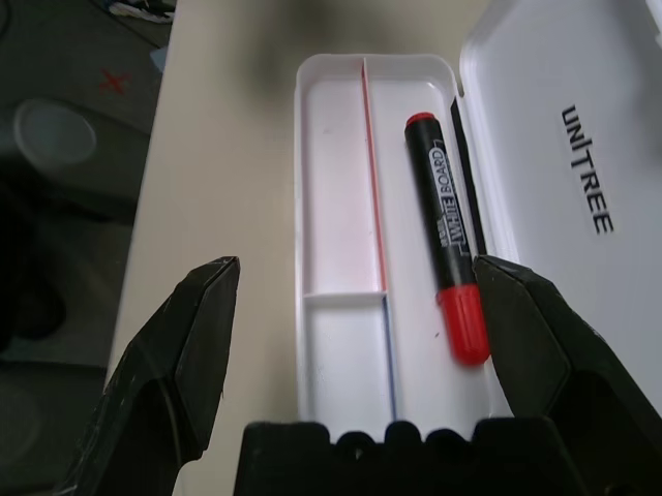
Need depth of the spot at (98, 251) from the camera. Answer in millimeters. 922
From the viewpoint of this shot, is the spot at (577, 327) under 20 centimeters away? yes
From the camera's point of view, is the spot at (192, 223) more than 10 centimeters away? yes
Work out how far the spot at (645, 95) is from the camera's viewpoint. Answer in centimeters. 13
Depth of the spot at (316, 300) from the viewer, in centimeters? 18
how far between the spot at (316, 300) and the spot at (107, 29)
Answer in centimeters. 134
